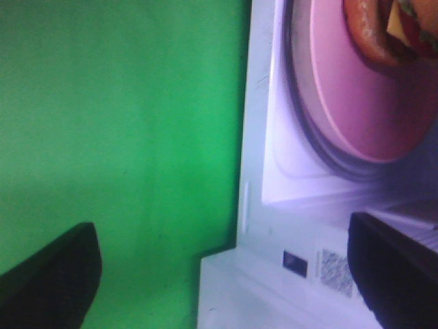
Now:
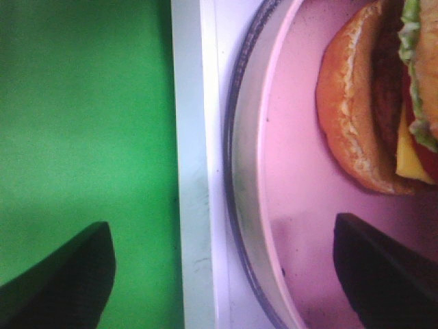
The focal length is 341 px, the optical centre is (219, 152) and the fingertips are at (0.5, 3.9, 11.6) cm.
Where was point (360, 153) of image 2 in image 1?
[367, 23]
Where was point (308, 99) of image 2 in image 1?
out of view
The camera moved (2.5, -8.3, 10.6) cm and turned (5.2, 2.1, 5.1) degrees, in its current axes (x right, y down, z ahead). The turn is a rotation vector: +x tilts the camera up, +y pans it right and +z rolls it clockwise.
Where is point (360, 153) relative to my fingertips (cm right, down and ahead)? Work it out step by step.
Match in image 1: (367, 23)
Lens distortion: small
With the camera's turn undone = (367, 23) rotated by (-5.2, -2.1, -5.1) degrees = (338, 47)
Disparity in y = 47 − 153 = -106 px
Pixels from centre = 47 − 152 = -105 px
Depth = (focal length × move down − pixels from centre × move ahead) ÷ disparity = (341 × (-8.3) − (-105) × 10.6) ÷ (-106) = (-2830.3 − (-1113)) ÷ (-106) = -1717.3 ÷ (-106) = 16.2 cm
Right of the camera = (x − centre x) × depth ÷ focal length = (360 − 219) × 16.2 ÷ 341 = 6.7 cm
Down from the camera = (y − centre y) × depth ÷ focal length = (153 − 152) × 16.2 ÷ 341 = 0.0 cm
Offset = (right, down, depth) − fingertips = (6.7, 0.0, 16.2) − (0.5, 3.9, 11.6) = (6.2, -3.9, 4.6) cm
Between the fingers? no
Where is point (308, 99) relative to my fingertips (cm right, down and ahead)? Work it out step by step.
Match in image 1: out of view, so can't triangulate
Estimated depth ≈ 17.5 cm
Right of the camera = (x − centre x) × depth ÷ focal length = (308 − 219) × 17.5 ÷ 341 = 4.6 cm
Down from the camera = (y − centre y) × depth ÷ focal length = (99 − 152) × 17.5 ÷ 341 = -2.7 cm
Offset = (right, down, depth) − fingertips = (4.6, -2.7, 17.5) − (0.5, 3.9, 11.6) = (4.1, -6.6, 5.9) cm
Between the fingers? no
